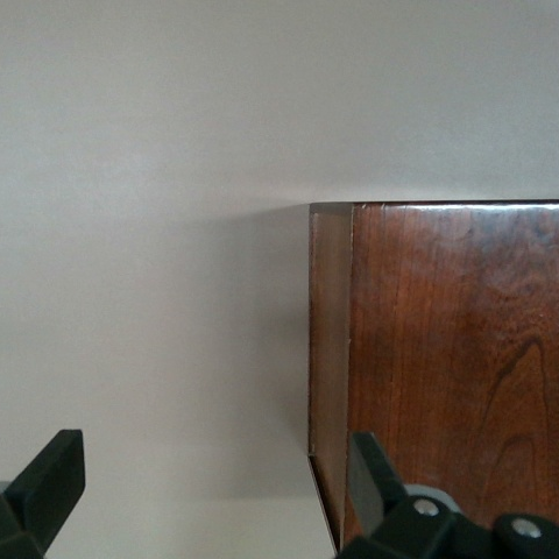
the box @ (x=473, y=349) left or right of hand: right
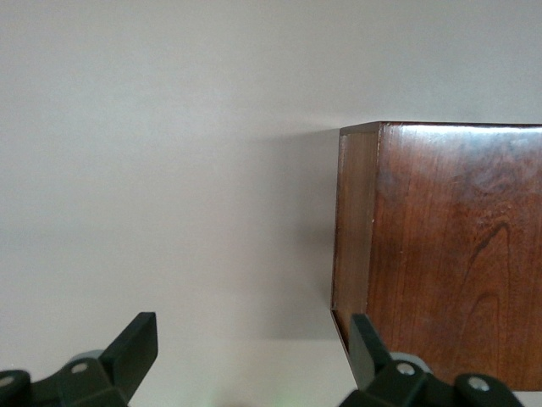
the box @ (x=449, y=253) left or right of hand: right
